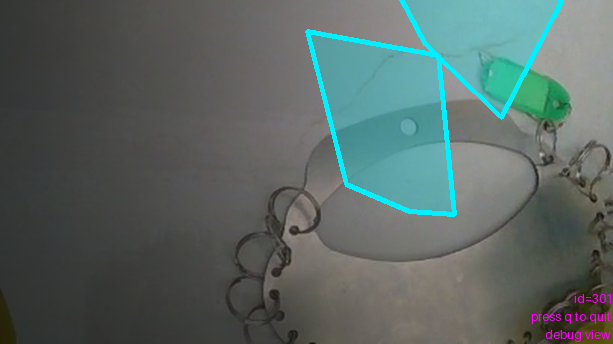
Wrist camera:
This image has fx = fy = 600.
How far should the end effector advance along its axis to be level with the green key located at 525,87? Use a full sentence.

Depth-wise, along the approach, the green key located at 525,87 lies in front of the fingers by 20.3 centimeters.

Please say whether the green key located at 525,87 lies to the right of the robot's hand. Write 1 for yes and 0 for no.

1

